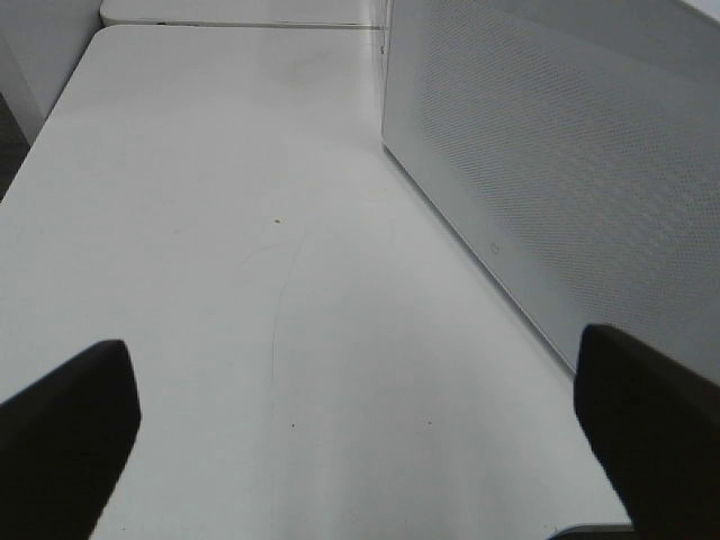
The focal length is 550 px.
Of the two, the spot at pixel (705, 188) and the tabletop at (225, 225), the farther is the tabletop at (225, 225).
The camera is separated from the spot at pixel (596, 419) by 4 inches.
The camera is separated from the spot at pixel (698, 151) by 10 inches.
Straight-line distance, the tabletop at (225, 225) to the spot at pixel (698, 151): 14 inches.
